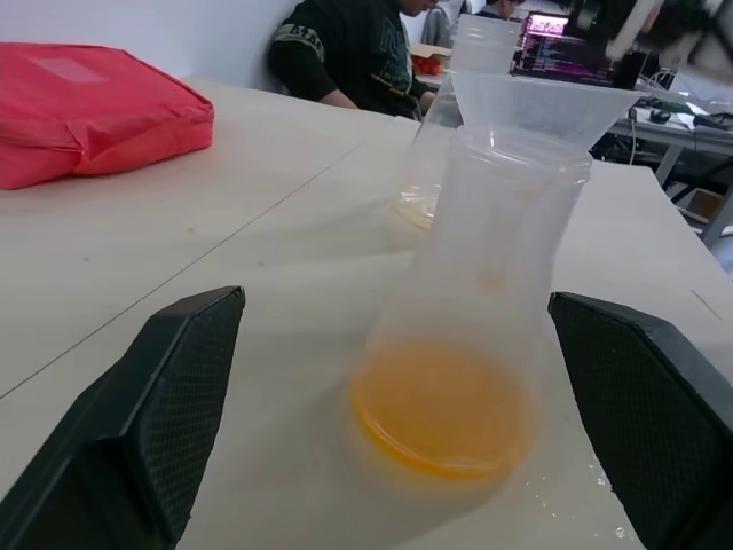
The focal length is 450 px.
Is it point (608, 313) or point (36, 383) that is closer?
point (608, 313)

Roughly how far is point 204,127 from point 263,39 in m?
0.649

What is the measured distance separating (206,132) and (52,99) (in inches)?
6.03

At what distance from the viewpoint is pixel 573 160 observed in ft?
0.423

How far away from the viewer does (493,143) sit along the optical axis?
0.134m

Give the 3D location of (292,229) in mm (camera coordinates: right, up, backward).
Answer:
(-58, 37, -358)

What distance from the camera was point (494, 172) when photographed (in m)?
0.135

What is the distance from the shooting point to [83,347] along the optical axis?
0.209 metres

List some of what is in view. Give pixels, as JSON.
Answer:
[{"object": "clear funnel", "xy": [538, 103]}]

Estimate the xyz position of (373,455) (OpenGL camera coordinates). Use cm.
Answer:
(0.3, -7.2, -18.0)

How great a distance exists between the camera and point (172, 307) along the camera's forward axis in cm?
8.2

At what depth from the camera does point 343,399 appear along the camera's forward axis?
0.666ft

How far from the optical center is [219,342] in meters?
0.085

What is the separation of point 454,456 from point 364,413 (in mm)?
41

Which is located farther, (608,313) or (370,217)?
(370,217)

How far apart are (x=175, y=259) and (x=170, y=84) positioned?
1.054 feet

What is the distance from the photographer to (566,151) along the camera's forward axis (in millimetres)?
129

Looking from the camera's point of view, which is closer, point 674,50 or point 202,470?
point 202,470
